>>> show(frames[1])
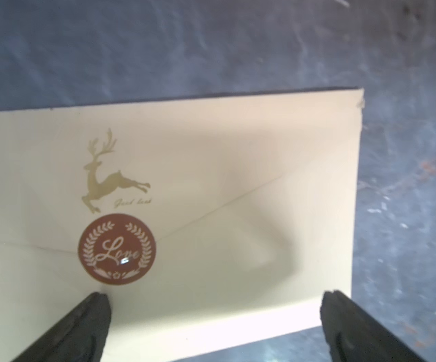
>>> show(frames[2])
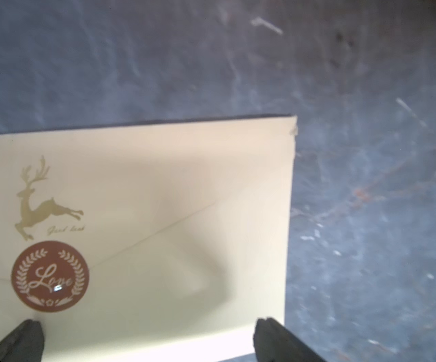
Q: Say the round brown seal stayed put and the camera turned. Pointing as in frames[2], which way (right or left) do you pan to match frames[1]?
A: left
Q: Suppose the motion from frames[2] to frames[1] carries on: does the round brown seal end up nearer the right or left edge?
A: right
